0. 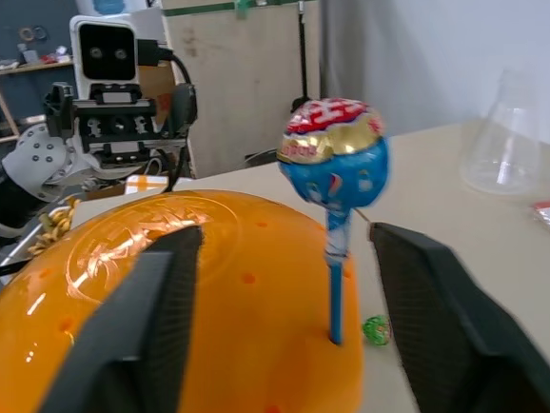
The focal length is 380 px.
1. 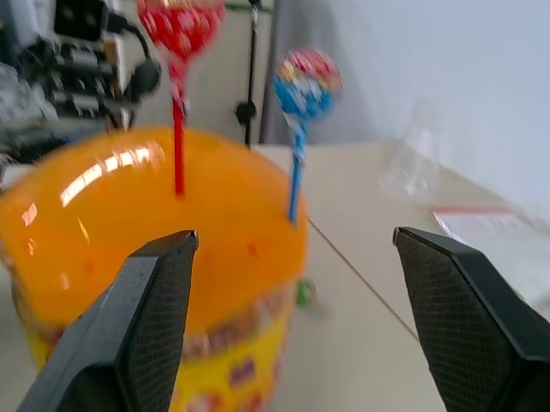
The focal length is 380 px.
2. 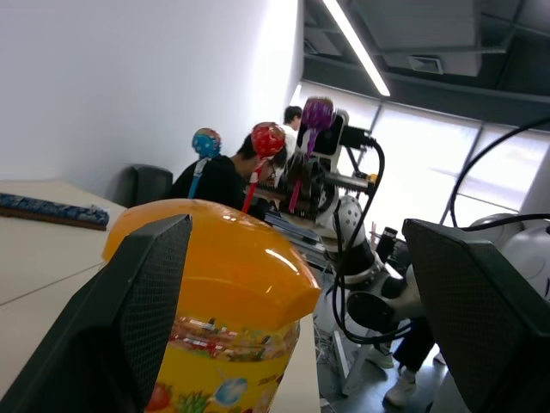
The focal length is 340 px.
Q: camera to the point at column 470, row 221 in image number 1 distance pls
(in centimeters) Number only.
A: 54.9
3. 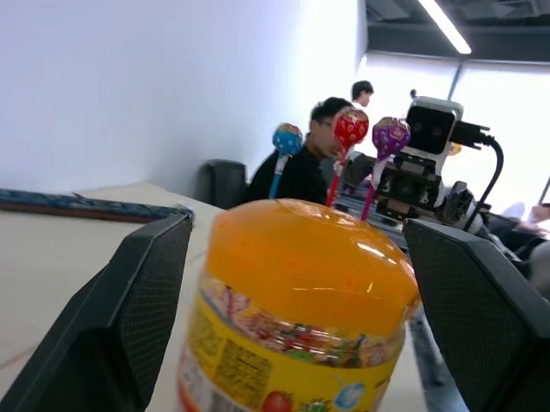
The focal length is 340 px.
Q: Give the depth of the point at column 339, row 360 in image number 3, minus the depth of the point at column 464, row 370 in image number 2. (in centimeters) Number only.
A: 9.3
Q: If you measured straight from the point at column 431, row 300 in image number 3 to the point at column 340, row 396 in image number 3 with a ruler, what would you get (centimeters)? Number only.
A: 11.0
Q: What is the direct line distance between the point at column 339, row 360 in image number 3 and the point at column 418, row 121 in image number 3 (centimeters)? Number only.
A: 23.7
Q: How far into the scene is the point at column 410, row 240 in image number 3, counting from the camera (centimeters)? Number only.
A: 10.1
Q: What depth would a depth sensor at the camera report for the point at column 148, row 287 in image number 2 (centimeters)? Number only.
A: 6.9
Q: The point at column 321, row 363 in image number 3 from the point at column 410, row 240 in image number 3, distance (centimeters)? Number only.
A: 9.2
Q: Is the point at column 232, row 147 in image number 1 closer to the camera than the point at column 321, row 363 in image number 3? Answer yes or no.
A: no
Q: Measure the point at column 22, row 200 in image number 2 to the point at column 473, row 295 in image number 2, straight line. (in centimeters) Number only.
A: 78.6
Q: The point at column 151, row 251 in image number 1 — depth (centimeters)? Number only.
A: 8.2
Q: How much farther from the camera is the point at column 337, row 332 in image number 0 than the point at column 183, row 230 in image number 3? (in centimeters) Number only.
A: 3.7
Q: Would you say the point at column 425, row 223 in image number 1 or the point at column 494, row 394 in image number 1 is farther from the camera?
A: point at column 425, row 223 in image number 1
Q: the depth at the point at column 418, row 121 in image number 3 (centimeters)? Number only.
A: 31.4
